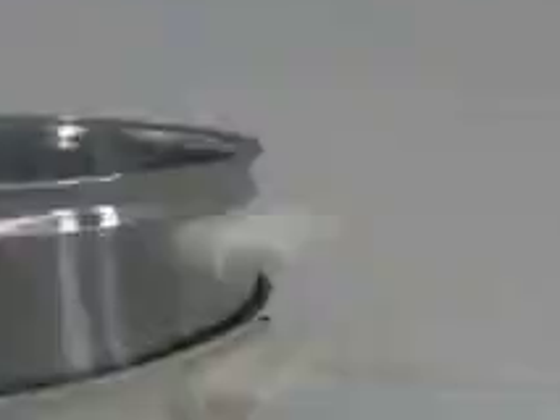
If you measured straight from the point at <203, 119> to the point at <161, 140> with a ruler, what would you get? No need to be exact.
~23 cm
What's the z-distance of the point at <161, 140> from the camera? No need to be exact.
~53 cm
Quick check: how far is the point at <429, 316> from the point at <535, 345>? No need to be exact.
~9 cm
